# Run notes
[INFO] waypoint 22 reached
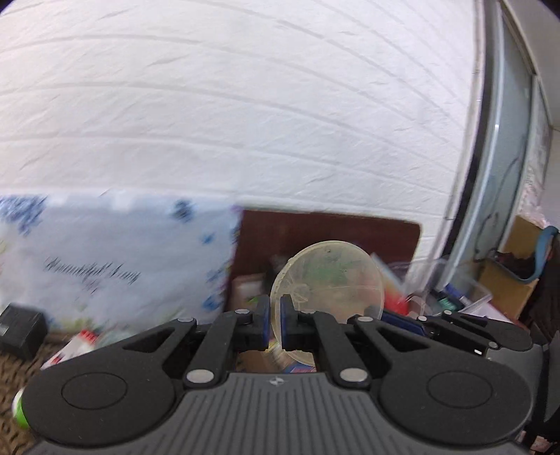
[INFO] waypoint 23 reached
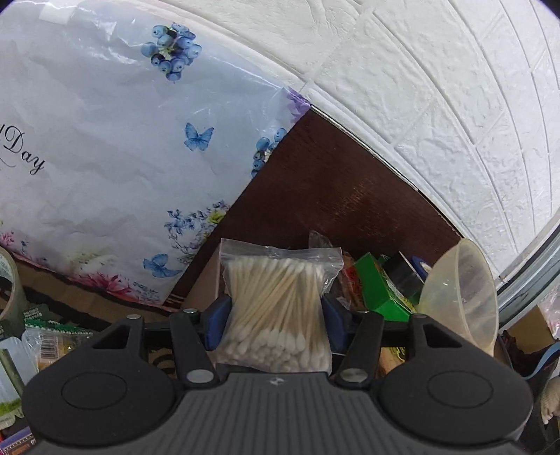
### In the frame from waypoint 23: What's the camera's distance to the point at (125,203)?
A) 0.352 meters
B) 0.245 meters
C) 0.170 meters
C

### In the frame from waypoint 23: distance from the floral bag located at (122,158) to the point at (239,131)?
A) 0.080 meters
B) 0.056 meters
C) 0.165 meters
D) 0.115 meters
A

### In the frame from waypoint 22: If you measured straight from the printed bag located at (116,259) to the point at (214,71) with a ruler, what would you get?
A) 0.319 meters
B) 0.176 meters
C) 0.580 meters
A

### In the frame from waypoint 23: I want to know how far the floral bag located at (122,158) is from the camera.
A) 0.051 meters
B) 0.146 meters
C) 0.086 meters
B

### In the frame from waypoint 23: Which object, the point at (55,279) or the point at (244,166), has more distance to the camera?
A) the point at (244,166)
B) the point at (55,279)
B

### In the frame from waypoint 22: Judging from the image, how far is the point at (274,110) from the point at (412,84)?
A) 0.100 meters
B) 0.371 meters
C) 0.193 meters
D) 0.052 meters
B

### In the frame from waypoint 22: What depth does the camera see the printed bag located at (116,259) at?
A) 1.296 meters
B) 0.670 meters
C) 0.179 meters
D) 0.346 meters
D

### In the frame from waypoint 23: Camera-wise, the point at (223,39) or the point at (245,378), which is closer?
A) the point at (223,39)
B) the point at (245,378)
B

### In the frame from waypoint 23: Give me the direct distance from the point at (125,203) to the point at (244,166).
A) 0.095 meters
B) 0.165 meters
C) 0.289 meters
A

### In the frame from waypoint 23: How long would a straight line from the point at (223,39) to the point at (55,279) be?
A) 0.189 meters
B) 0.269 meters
B

